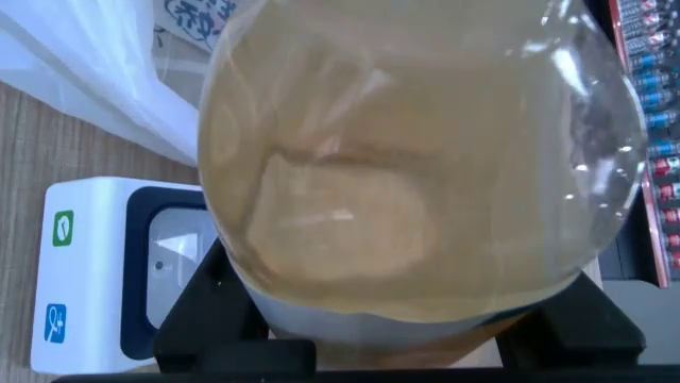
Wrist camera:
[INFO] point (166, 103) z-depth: 17.9 centimeters
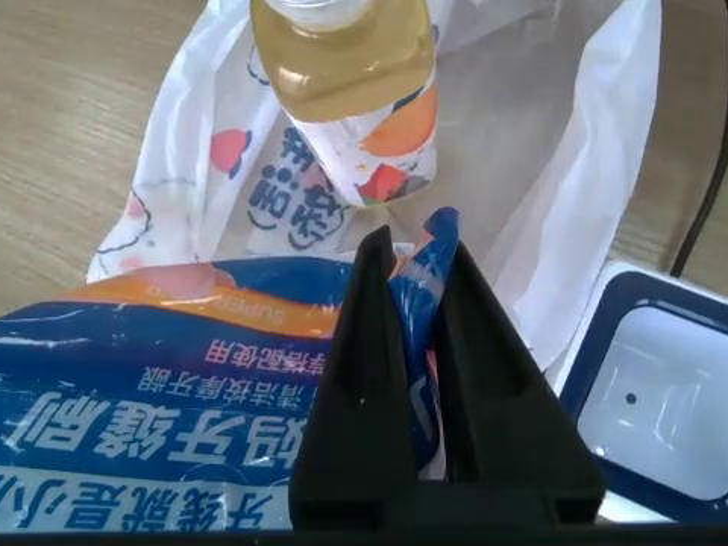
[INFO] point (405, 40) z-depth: 16.8 centimeters
